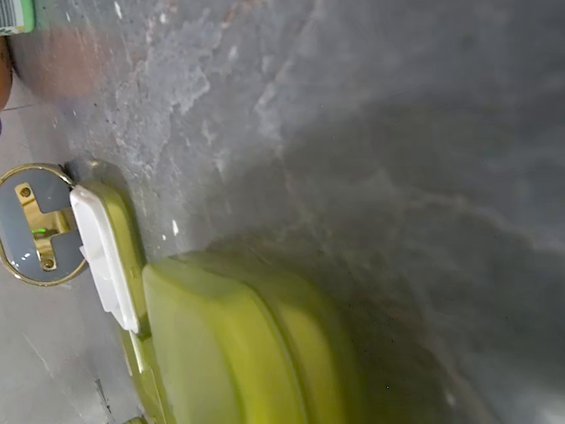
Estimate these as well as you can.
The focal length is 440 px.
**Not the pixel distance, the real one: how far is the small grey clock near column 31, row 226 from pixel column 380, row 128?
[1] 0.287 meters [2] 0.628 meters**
[1] 0.287 meters

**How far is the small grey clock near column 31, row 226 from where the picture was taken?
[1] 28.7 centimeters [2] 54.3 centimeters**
[1] 28.7 centimeters

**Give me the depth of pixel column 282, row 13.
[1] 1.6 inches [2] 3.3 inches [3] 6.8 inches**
[2] 3.3 inches

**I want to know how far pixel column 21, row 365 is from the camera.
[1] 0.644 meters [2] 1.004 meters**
[1] 0.644 meters

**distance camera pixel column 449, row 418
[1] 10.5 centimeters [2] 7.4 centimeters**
[2] 7.4 centimeters

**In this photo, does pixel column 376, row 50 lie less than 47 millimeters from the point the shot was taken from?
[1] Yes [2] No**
[2] No

